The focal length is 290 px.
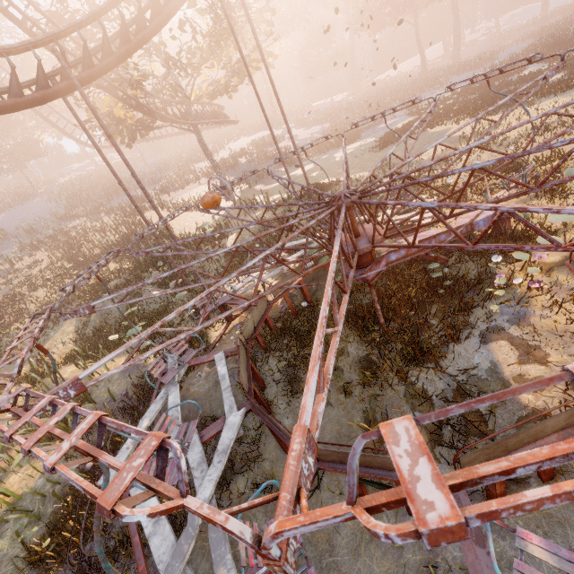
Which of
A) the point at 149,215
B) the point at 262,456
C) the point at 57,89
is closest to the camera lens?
the point at 262,456

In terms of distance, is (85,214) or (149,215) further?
(85,214)

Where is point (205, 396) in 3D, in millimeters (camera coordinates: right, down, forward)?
(-2166, 2932, 7660)

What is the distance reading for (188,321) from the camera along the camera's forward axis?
11.8 m

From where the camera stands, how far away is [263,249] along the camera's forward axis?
599 centimetres

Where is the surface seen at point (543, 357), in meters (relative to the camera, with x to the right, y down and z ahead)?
(4.36, 1.19, 4.87)

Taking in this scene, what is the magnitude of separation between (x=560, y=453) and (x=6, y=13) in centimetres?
2297

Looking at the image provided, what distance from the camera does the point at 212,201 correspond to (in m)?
7.54

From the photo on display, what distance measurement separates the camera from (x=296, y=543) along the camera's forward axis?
97cm

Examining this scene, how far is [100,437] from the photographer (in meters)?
1.39

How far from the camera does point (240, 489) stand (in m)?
5.50

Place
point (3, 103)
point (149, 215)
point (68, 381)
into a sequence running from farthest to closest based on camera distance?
point (149, 215) → point (3, 103) → point (68, 381)

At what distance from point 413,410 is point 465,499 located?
1799mm

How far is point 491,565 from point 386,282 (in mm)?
6349

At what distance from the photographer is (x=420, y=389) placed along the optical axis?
5.23m

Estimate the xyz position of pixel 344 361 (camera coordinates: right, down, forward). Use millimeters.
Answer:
(1335, 1729, 6625)

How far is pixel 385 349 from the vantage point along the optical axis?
20.7ft

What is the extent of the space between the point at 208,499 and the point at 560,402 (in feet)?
17.2

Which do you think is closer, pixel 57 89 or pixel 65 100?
pixel 57 89

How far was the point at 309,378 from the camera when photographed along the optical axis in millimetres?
1518

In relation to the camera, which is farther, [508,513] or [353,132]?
[353,132]

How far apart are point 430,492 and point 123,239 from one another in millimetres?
27285

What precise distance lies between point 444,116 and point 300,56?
4871cm
